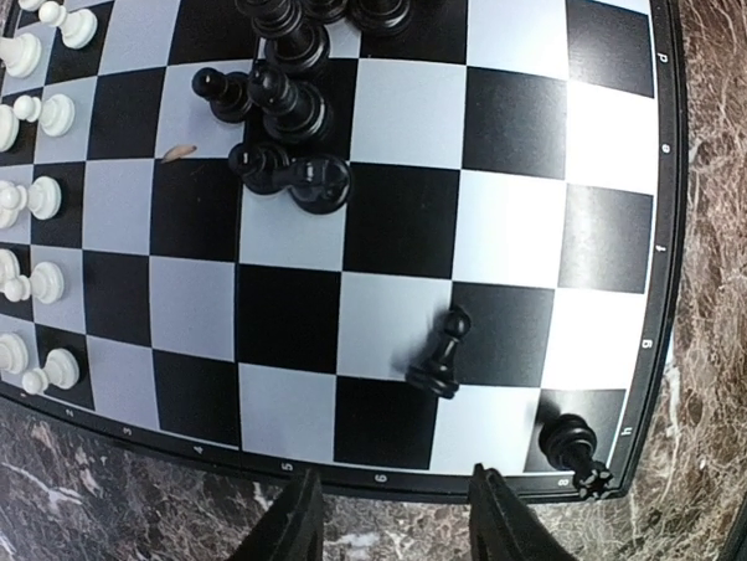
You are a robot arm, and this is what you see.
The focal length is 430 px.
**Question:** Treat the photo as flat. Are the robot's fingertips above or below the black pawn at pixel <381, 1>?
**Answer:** below

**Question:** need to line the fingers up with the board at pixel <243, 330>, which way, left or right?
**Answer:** left

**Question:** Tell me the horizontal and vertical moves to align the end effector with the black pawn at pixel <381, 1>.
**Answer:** left: 0.4 cm; up: 11.1 cm

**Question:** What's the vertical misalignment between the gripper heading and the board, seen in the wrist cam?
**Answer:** up: 1.8 cm

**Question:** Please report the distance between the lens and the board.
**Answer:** 12.5 cm

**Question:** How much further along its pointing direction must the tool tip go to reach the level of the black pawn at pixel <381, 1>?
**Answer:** 5.8 cm

